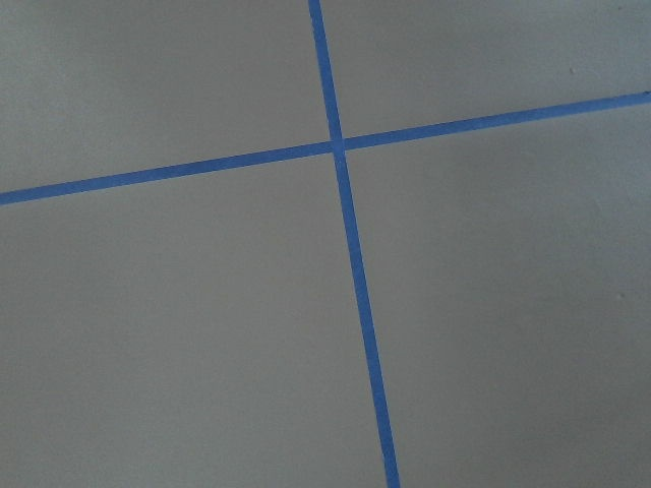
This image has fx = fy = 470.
Seen from the camera, the spot at pixel 455,435 lies at a depth of 37.8cm.
Measured from the camera, the spot at pixel 522,409 is 38.0cm away.
The image puts the spot at pixel 165,319 at a depth of 38.5cm.
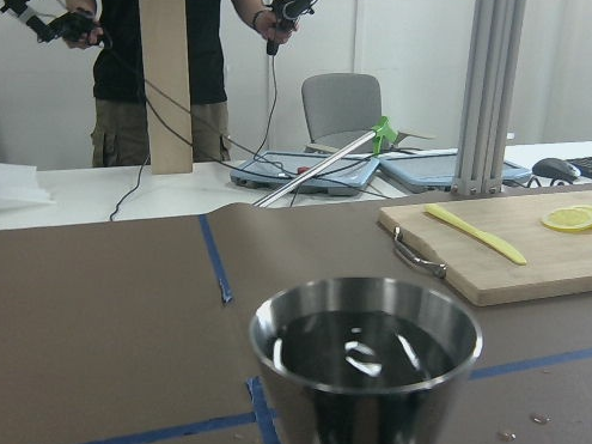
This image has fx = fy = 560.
Seen from the camera, the spot at pixel 96,357 lies at a depth of 42.5cm.
Measured from the camera, the spot at pixel 499,113 is 75.2cm away.
The image puts the spot at pixel 122,411 at a depth of 36.8cm.
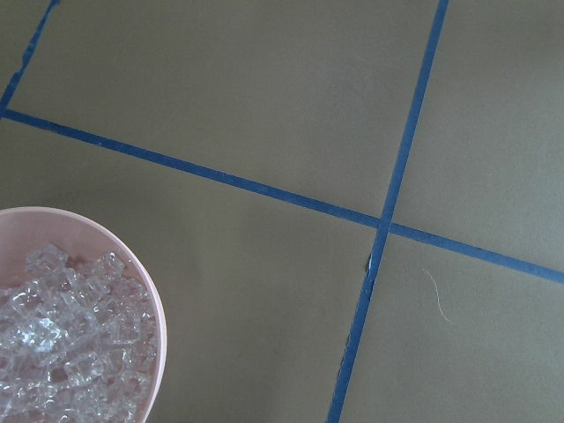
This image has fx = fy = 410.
Seen from the camera, the spot at pixel 428,271 lies at a depth of 37.4cm.
Measured from the camera, the spot at pixel 480,152 is 39.8cm away.
The image puts the spot at pixel 409,244 at a depth of 37.9cm.
